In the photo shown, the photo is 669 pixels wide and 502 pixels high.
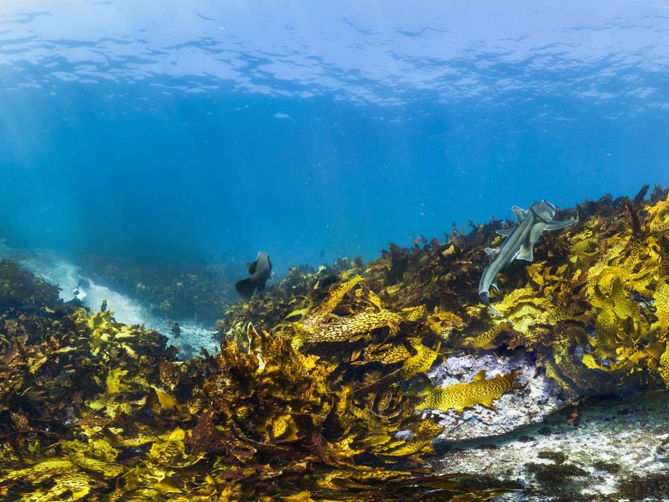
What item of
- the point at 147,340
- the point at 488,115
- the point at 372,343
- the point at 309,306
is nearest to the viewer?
the point at 372,343

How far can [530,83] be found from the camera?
40.7 metres

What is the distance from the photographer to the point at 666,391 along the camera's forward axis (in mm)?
2869

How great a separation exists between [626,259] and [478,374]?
3.90 feet

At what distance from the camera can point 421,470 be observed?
241cm

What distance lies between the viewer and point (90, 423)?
2.98 meters

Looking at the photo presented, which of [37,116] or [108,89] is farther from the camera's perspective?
[37,116]

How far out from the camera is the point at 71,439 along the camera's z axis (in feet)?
9.51

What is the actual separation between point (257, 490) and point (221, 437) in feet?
1.03

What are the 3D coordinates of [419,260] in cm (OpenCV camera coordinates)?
(67, 7, 469)

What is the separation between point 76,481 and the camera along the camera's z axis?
7.60 feet

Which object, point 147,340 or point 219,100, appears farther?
point 219,100

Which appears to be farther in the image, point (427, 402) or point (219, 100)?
point (219, 100)

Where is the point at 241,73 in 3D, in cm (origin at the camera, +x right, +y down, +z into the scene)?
(-634, -1192, 3831)

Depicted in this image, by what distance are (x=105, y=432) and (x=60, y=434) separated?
41 cm

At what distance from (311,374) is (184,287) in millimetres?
10847

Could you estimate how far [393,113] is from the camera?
169ft

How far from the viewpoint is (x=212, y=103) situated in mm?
46587

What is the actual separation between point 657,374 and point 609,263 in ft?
2.65

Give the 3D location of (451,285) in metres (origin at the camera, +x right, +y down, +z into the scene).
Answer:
(0.79, 0.23, 3.97)

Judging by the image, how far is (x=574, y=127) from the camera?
54.7 meters

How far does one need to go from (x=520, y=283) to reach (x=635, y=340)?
2.90ft

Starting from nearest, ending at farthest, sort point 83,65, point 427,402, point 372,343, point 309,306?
point 427,402
point 372,343
point 309,306
point 83,65
